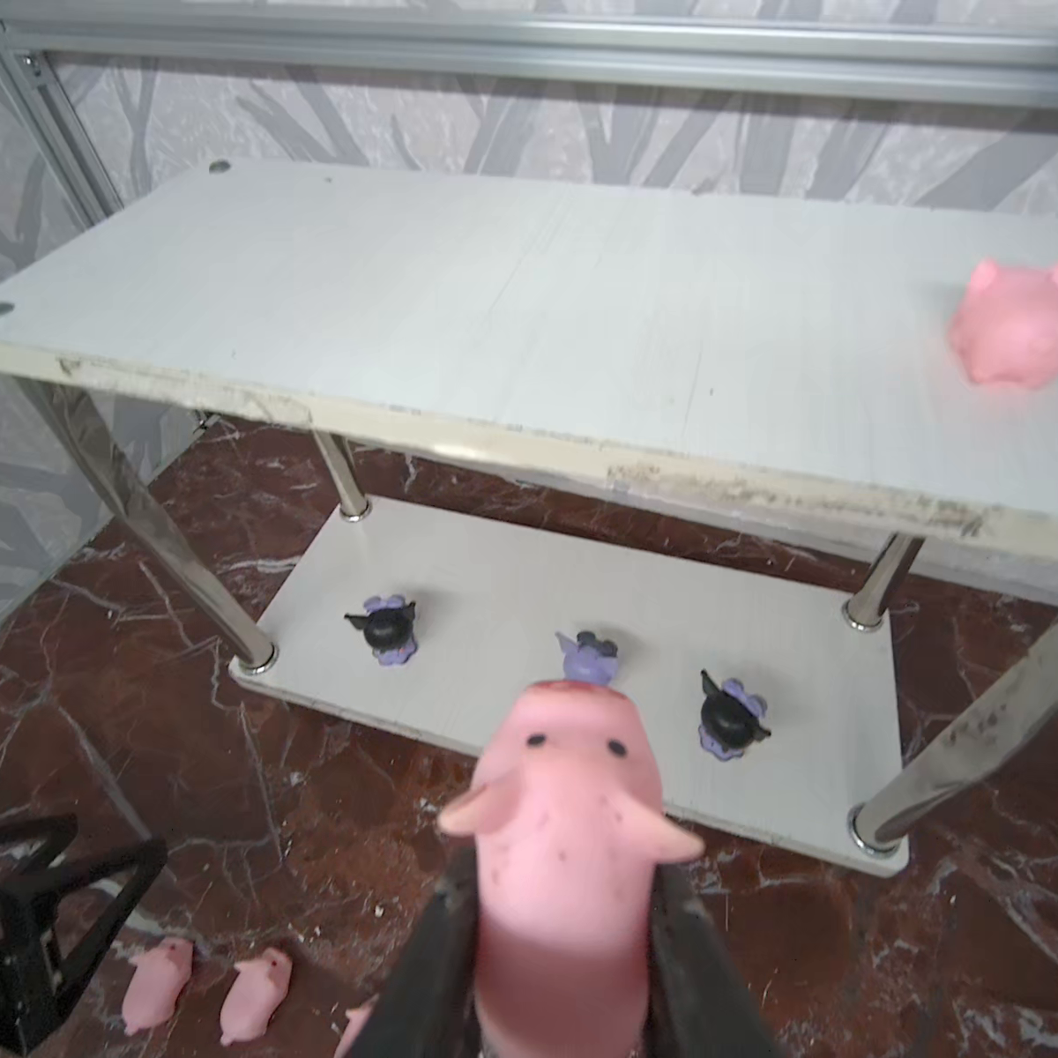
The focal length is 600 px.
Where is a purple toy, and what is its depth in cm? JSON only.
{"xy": [590, 655], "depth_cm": 42.6}
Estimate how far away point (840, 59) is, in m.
0.36
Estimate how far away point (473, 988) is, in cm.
8.1
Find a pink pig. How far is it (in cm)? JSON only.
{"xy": [561, 809], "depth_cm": 8.1}
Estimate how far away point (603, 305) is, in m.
0.25
